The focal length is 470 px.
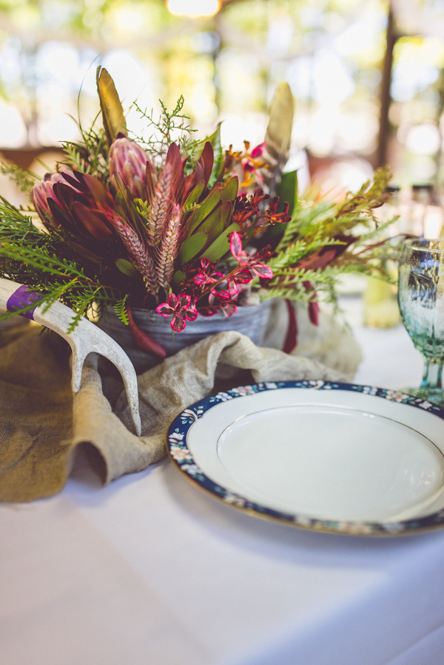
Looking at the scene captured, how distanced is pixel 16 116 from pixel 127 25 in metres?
1.84

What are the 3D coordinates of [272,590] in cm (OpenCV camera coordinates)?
(3, 18, 32)

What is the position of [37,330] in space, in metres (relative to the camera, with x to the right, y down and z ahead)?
(-0.30, 0.00, 0.76)

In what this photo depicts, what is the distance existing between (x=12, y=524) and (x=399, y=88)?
545cm

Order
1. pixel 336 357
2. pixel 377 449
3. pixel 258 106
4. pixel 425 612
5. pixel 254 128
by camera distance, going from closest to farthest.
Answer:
pixel 425 612 < pixel 377 449 < pixel 336 357 < pixel 254 128 < pixel 258 106

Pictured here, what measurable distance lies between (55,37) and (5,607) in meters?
5.98

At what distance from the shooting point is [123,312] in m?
0.51

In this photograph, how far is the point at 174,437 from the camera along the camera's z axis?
0.45 metres

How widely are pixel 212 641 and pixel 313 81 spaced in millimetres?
5906

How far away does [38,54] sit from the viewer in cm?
512

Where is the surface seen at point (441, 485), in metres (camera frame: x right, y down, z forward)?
(0.19, 0.13, 0.40)

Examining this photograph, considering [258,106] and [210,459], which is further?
[258,106]

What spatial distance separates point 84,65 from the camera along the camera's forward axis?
5.35 metres

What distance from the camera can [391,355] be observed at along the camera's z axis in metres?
0.86

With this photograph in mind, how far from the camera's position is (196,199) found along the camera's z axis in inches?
19.8

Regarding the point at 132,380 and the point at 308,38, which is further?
the point at 308,38

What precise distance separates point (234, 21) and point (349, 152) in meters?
2.13

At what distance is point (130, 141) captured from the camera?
0.50 meters

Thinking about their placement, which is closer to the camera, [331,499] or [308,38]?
[331,499]

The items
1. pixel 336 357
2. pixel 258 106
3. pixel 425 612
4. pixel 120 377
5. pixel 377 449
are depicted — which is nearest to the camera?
pixel 425 612

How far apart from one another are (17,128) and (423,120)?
13.8 feet

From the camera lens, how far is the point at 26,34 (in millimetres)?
4867

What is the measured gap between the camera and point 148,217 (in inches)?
18.9
